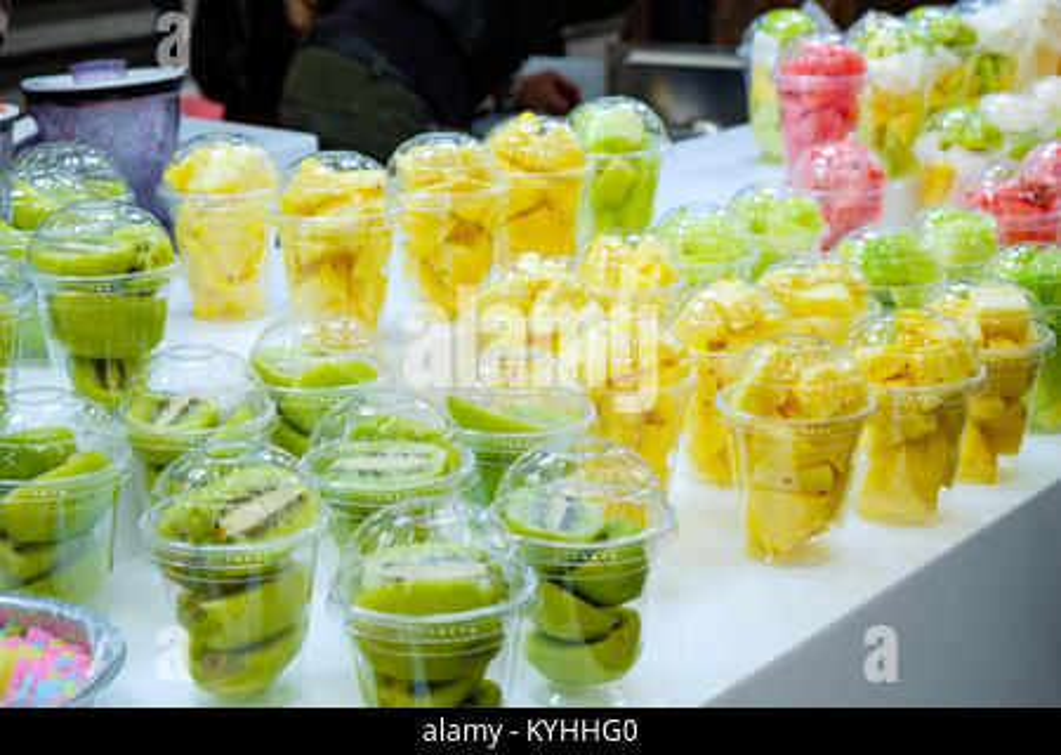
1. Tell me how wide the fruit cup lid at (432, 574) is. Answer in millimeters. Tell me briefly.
Maybe 100 millimeters.
